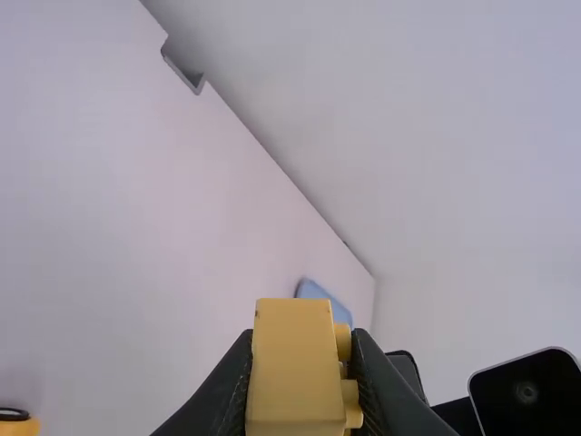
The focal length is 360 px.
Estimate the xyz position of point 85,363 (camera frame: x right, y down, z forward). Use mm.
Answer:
(-185, 124, 305)

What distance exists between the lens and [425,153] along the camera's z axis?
0.532 metres

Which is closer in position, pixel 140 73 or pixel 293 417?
pixel 293 417

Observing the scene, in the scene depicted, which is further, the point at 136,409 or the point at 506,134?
the point at 506,134

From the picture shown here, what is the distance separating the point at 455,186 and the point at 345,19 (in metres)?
0.340

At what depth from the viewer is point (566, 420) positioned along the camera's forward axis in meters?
0.122

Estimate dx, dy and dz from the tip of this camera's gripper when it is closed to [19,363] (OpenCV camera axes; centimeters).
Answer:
(-20.9, 7.2, 16.8)

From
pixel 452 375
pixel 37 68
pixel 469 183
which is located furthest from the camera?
pixel 452 375

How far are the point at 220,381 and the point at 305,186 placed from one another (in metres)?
0.614

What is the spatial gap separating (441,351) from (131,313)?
0.790m

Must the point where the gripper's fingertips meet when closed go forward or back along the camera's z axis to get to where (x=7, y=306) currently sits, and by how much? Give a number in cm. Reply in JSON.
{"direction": "forward", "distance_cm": 16.3}

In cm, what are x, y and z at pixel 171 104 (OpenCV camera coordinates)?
(-14.4, -13.3, 40.0)

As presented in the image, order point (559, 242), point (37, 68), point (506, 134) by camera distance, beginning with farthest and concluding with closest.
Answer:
point (559, 242) > point (506, 134) > point (37, 68)

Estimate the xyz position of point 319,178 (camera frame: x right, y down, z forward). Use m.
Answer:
(0.037, -0.077, 0.640)

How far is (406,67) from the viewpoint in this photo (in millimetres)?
409

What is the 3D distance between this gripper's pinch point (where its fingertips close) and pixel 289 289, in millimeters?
518

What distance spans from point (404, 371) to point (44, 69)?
0.342 meters

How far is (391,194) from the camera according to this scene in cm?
64.3

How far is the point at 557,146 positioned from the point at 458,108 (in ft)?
0.507

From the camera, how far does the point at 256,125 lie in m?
0.544

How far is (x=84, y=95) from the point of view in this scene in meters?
0.314

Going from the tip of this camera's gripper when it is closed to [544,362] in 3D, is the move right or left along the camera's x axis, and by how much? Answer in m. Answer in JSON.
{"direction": "right", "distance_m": 0.091}

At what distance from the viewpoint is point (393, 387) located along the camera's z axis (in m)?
0.063

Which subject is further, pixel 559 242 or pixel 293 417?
pixel 559 242

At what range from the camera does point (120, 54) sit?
13.63 inches

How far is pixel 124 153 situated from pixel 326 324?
32.6 cm

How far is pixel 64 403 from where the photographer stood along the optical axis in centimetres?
28.8
